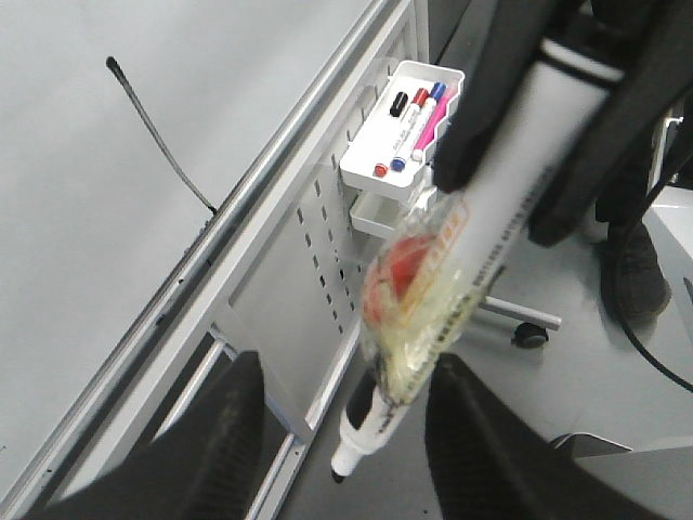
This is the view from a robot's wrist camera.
Prompt: Is the spot at (x=677, y=50) more in the foreground than the spot at (x=261, y=94)?
Response: Yep.

Prompt: Distance of the spot at (x=360, y=40) from the lens? Tell me briefly.
Response: It's about 55.9 centimetres away.

Prompt: What depth does the camera see the spot at (x=502, y=485) at? Tell me briefly.
Response: Maybe 7.3 centimetres.

Prompt: What distance is the spot at (x=60, y=286) from the camera at? Tell me briefly.
Response: 28.5 centimetres from the camera.

Prompt: distance camera the spot at (x=262, y=78)
Tell me briefly.
Response: Close to 40.6 centimetres.

Prompt: how far is the spot at (x=502, y=485) from the spot at (x=261, y=94) in real life
Tell me briefly.
Response: Around 37.7 centimetres, point to point.

Prompt: What distance separates the spot at (x=330, y=46) from the camera? Tell me briefly.
Response: Its depth is about 49.4 centimetres.

